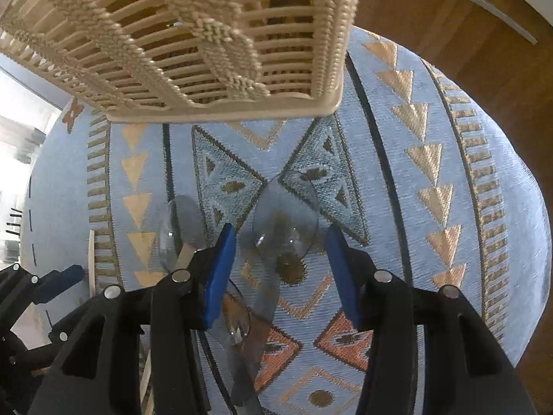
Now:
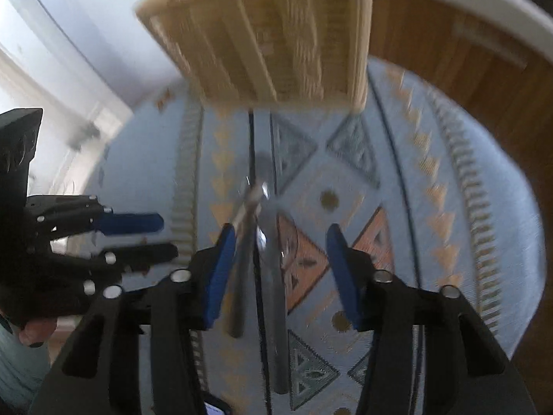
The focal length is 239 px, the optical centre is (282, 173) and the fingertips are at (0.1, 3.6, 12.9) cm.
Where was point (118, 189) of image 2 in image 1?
[41, 242]
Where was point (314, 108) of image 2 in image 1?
[257, 116]
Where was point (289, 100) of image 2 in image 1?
[217, 104]
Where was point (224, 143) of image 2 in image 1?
[136, 179]
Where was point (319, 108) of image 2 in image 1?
[265, 115]
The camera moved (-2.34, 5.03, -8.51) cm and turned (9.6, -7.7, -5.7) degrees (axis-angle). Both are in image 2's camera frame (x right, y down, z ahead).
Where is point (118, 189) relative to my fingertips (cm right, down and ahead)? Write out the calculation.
Match in image 1: (41, 242)
Lens distortion: too large to triangulate
Depth ~ 25.3 cm
Right of the camera ~ -21.1 cm
Down from the camera ~ 2.0 cm
From the fingertips = (right, down, depth) - fingertips = (-21.1, 2.0, 25.3) - (0.1, 3.6, 12.9) = (-21.2, -1.6, 12.4) cm
Between the fingers? no
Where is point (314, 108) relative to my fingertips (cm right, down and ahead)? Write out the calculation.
Match in image 1: (257, 116)
Lens distortion: small
Corrected for the turn = (257, 116) rotated by (-9.6, 7.7, 5.7) degrees = (293, 157)
Shift in y = 157 - 108 = 49 px
Pixels from centre = 157 - 173 = -16 px
Depth = (focal length * move down - pixels from centre * move ahead) / shift = (239 * 5.03 - (-16) * (-8.51)) / 49 = (1202.17 - 136.16) / 49 = 1066.01 / 49 = 21.8 cm
Right of the camera ~ 3.0 cm
Down from the camera ~ -6.2 cm
From the fingertips = (right, down, depth) - fingertips = (3.0, -6.2, 21.8) - (0.1, 3.6, 12.9) = (2.9, -9.8, 8.9) cm
Between the fingers? no
